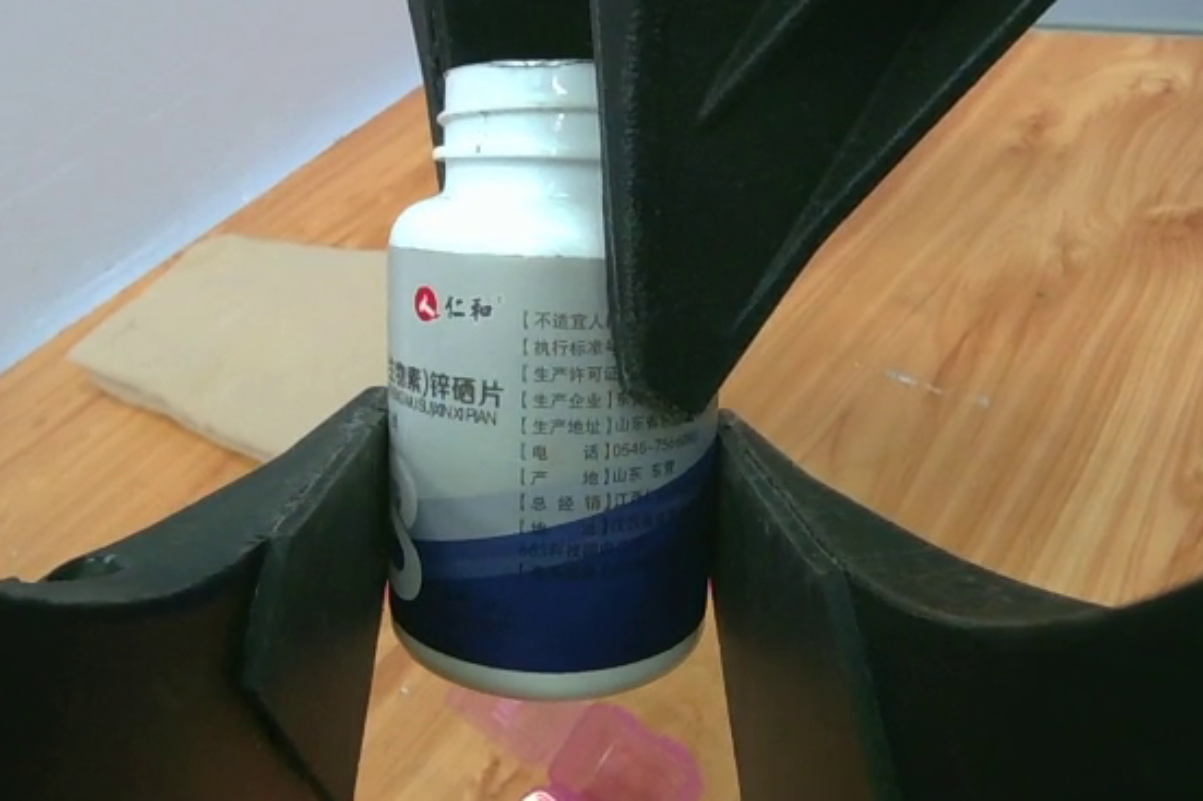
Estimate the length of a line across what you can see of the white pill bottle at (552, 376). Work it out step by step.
Real size ≈ 8.4 cm
Edge pixels: (552, 62), (552, 699)
Size in the image = 699 − 62 = 637 px
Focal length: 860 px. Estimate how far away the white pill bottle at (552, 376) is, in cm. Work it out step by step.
Distance from the camera = focal length × real size / size in the image = 860 × 8.4 / 637 = 11.3 cm
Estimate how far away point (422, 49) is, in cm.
14.5
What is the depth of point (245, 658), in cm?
7.3
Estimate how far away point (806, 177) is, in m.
0.106
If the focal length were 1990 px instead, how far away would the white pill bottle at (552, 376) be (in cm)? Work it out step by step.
Distance from the camera = focal length × real size / size in the image = 1990 × 8.4 / 637 = 26.2 cm
